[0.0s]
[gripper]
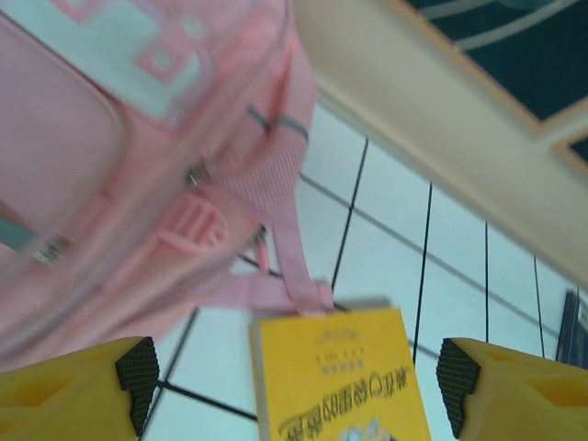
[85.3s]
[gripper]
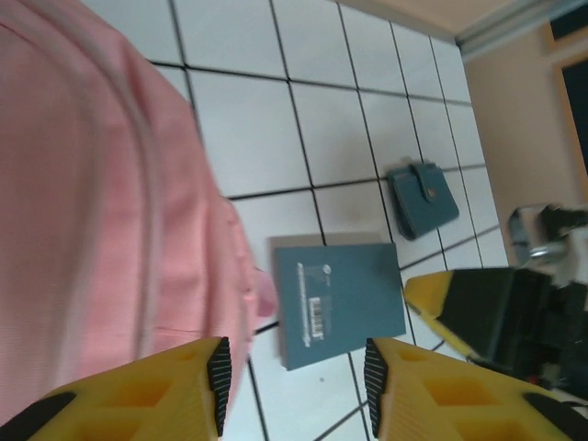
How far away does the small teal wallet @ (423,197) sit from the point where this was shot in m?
approx. 0.415 m
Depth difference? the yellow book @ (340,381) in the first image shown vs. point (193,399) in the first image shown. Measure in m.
approx. 0.038 m
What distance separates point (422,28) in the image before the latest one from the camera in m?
approx. 0.339 m
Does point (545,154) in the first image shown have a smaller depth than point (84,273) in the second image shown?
no
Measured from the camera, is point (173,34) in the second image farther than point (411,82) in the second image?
no
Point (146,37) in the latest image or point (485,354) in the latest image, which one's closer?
point (485,354) in the latest image
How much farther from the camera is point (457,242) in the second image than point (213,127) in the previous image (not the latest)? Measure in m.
0.243 m
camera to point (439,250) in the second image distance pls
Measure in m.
approx. 0.451 m
